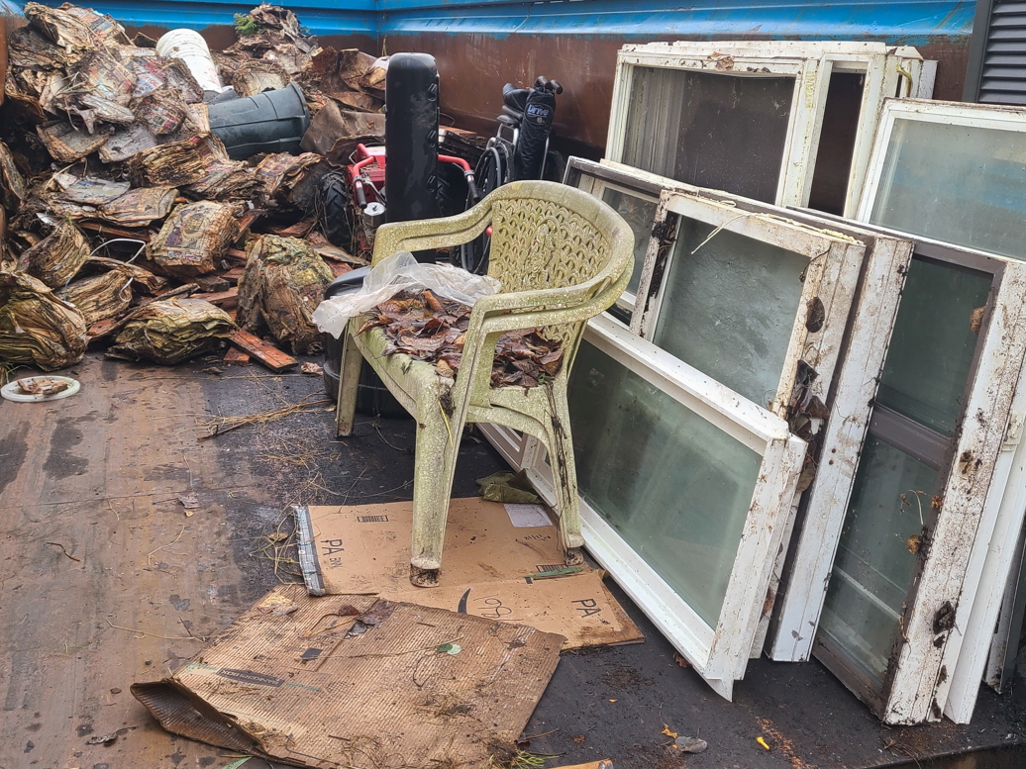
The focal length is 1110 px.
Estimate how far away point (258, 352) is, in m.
3.97
